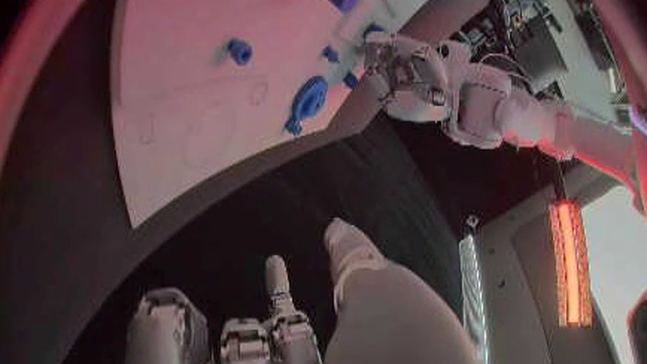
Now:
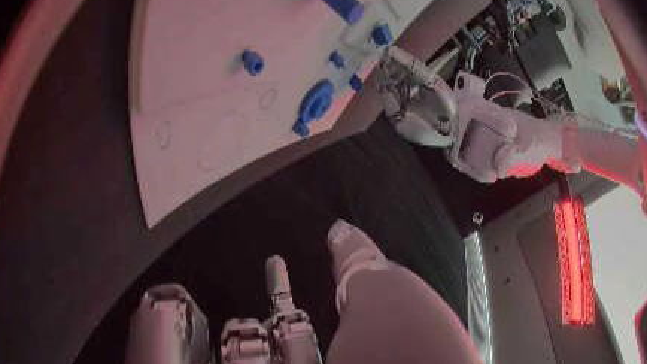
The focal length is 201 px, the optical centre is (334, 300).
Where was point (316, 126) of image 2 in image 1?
[310, 124]
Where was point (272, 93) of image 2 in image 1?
[262, 88]
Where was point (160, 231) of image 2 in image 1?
[146, 232]
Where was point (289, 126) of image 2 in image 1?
[282, 123]
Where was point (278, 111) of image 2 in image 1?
[268, 107]
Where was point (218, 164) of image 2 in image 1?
[206, 162]
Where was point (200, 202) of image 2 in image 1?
[188, 201]
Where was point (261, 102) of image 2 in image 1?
[251, 97]
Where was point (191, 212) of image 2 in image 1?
[179, 212]
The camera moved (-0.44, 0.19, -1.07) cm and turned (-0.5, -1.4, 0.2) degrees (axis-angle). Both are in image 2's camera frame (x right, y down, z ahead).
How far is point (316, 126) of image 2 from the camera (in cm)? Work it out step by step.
In image 1: (310, 124)
Lens distortion: too large to triangulate
Depth by eye: about 33.4 cm
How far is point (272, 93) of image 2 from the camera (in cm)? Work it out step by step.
In image 1: (262, 88)
Lens distortion: too large to triangulate
Depth by eye: about 16.8 cm
